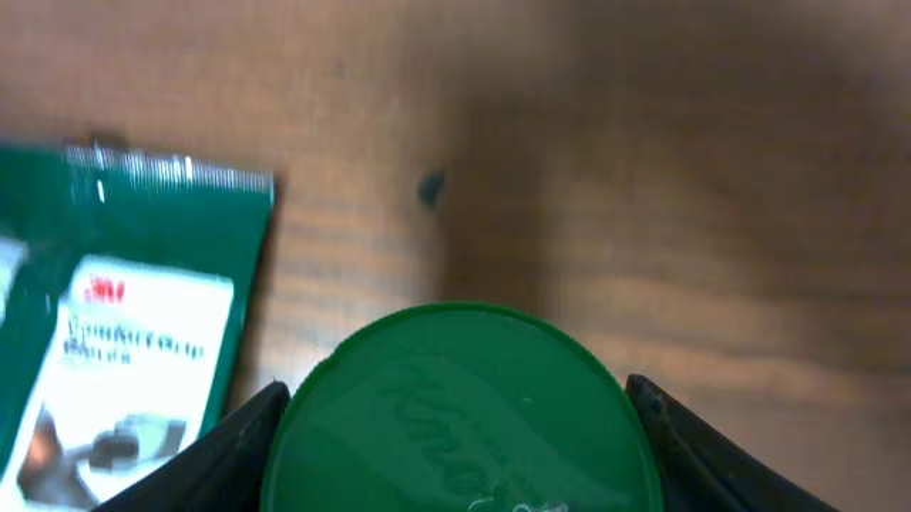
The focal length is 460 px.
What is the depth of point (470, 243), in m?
0.194
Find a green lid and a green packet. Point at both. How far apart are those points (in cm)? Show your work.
Green lid: pixel (460, 413), depth ≈ 7.6 cm
Green packet: pixel (134, 225), depth ≈ 17.7 cm
Offset across the image ≈ 13.0 cm
Depth offset = 17.7 − 7.6 = 10.1 cm
Distance = √(offset across the image² + depth offset²) = √(13.0² + 10.1²) = 16.5 cm
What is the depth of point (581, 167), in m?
0.193
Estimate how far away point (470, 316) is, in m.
0.087
